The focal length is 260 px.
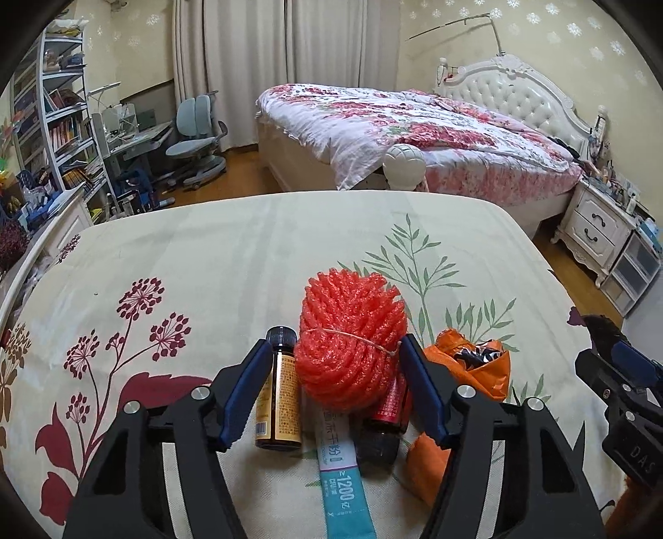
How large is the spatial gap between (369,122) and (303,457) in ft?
2.299

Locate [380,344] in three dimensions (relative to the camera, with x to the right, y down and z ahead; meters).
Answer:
(0.021, 0.029, 0.106)

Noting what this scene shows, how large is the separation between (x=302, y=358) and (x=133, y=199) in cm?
166.8

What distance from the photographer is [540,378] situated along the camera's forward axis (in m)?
0.133

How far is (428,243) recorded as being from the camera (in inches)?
9.41

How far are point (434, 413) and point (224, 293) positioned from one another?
0.576 feet

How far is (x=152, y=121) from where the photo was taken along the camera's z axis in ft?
5.557

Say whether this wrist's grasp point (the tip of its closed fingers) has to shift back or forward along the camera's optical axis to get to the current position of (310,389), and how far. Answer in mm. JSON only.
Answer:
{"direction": "back", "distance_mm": 30}

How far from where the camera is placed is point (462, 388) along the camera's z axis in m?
0.071

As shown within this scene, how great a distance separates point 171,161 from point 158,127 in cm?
43.7

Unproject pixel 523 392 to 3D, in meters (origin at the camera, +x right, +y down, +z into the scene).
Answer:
(0.134, 0.080, 0.128)

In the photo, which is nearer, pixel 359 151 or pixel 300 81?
pixel 359 151

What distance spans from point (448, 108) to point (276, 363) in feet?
6.721

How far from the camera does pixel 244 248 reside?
0.762 feet

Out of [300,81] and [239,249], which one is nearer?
[239,249]

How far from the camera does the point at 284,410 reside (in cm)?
11.0

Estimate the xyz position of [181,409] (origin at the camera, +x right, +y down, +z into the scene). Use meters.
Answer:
(-0.047, 0.040, 0.061)

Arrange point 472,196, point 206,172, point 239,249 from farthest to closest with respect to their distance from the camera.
1. point 206,172
2. point 472,196
3. point 239,249

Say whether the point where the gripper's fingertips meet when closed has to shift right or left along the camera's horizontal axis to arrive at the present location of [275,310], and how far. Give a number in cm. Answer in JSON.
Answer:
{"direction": "left", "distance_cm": 4.2}

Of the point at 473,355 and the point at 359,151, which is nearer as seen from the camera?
the point at 473,355

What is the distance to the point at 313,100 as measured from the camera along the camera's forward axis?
1021 mm

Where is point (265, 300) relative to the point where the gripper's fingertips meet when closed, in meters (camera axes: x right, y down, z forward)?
(-0.051, -0.018, 0.057)

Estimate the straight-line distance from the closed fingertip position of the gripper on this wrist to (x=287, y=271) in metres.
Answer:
0.097

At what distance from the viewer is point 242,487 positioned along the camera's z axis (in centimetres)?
9.5

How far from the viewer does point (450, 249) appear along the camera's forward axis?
0.767 feet

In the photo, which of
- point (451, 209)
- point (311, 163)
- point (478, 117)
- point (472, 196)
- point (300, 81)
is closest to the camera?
point (451, 209)

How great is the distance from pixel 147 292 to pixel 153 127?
2.600 m
